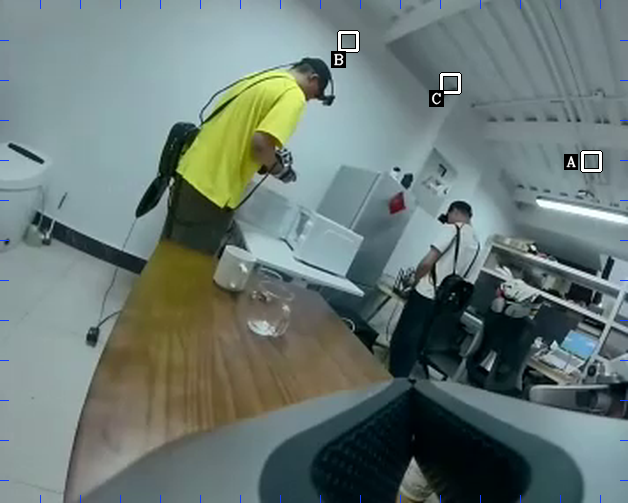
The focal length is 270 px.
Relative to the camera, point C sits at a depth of 2.2 m.
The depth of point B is 1.9 m.
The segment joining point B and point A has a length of 2.7 m.
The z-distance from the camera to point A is 1.7 m.
